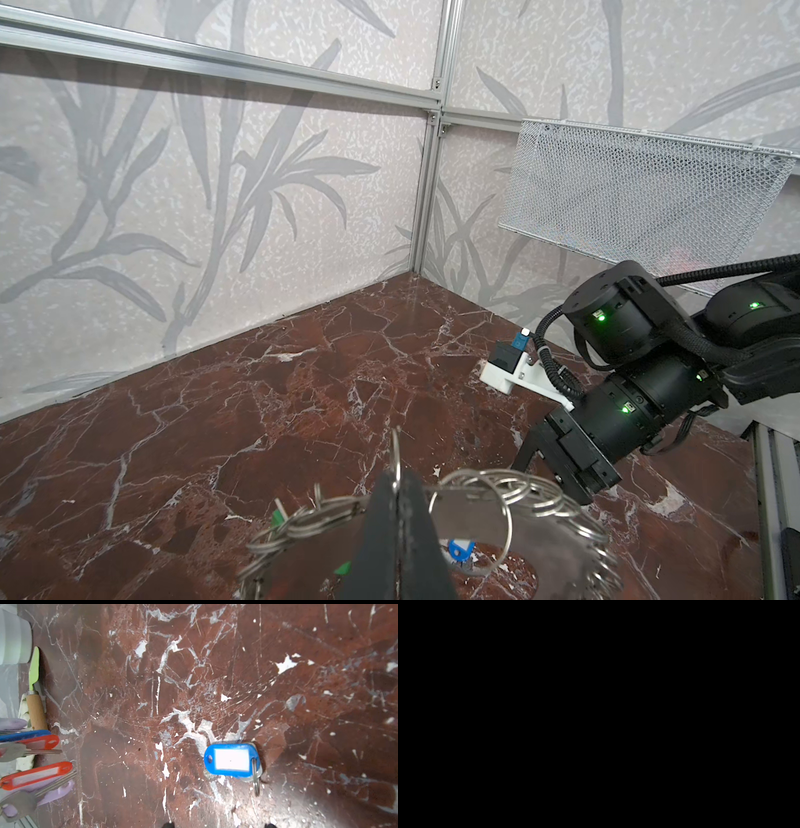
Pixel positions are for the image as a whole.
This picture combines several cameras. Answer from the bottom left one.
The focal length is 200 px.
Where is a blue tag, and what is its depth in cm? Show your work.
Location: (231, 760)
Edges: (231, 744), (231, 775)
Span in pixels = 775 - 744 = 31 px
True span ≈ 2.2 cm
Distance = focal length × true span / span in pixels = 200 × 2.2 / 31 = 14.2 cm
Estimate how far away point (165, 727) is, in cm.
19.6
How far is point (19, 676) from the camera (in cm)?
53.0
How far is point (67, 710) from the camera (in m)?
0.339
